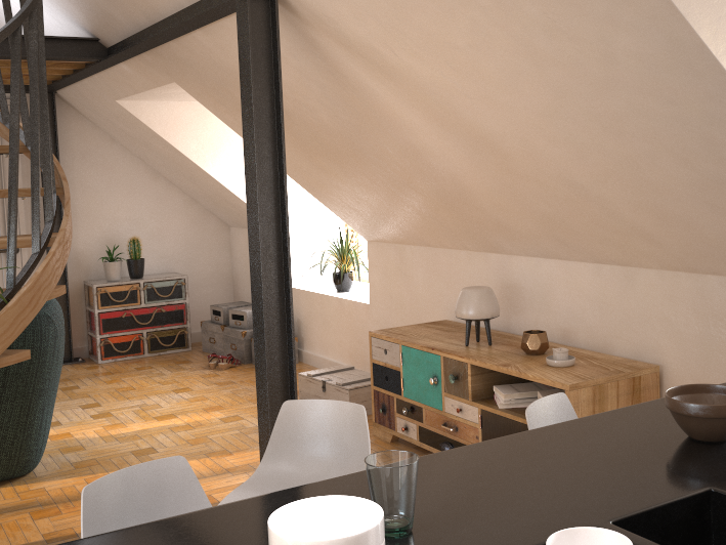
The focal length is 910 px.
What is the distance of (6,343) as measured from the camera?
383cm

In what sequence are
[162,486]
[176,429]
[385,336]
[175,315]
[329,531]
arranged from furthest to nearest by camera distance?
[175,315], [176,429], [385,336], [162,486], [329,531]

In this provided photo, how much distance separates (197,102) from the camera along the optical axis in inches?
290

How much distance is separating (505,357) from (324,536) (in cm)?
310

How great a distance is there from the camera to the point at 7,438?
4912 mm

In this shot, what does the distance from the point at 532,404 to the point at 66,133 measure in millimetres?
6397

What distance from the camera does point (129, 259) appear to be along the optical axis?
327 inches

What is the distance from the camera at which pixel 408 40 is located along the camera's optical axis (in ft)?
11.7

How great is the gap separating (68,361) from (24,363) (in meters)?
3.39

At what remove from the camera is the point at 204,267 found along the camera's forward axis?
8831 mm

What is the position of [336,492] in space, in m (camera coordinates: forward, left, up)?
(1.96, 0.06, -0.47)

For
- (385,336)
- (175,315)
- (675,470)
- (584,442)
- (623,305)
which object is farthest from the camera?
(175,315)

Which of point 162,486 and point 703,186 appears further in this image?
point 703,186

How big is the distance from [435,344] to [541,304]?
62 cm

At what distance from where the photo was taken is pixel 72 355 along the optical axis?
26.8ft

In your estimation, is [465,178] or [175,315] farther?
[175,315]

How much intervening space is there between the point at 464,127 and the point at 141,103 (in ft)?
12.8

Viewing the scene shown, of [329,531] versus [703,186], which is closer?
[329,531]

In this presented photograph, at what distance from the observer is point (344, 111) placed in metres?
4.62

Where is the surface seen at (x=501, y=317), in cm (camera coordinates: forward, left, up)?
(526, -81, -26)

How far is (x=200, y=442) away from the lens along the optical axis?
557 cm

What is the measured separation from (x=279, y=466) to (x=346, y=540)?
1634 mm

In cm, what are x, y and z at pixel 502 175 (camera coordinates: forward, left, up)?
(422, -65, 46)
